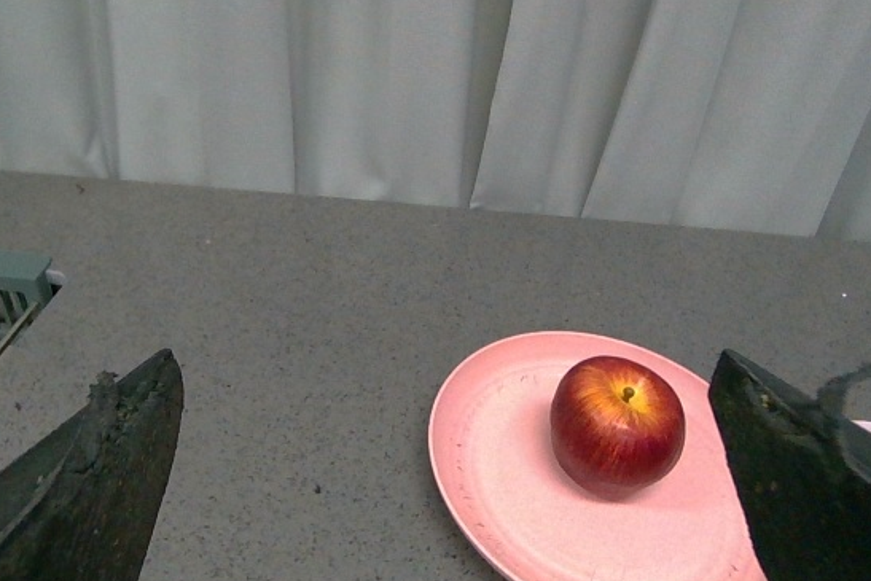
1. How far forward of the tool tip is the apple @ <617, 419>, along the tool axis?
20 centimeters
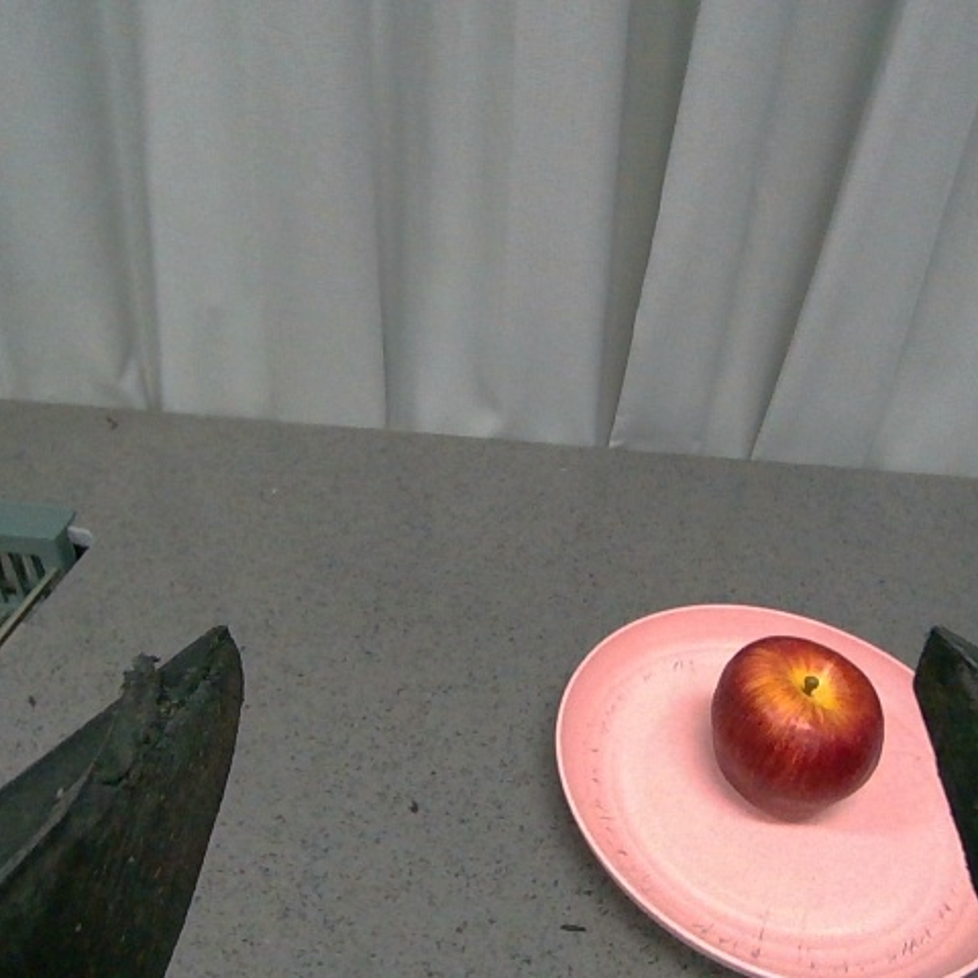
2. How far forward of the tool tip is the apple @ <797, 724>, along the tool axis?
19 centimeters
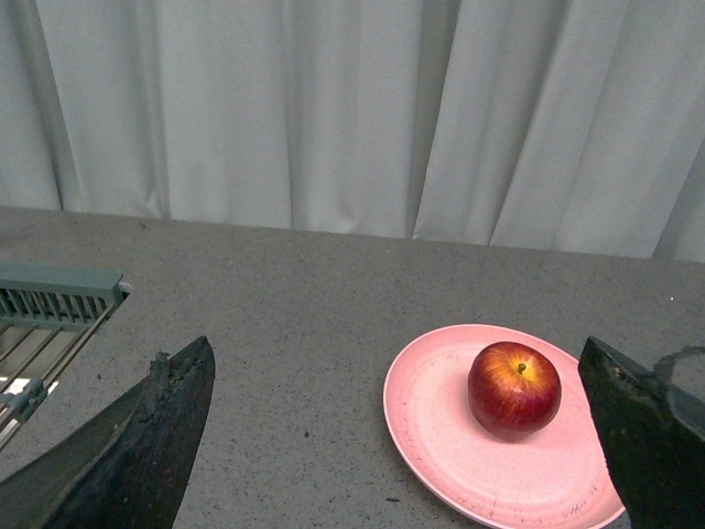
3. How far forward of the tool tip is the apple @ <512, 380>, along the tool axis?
20 centimeters
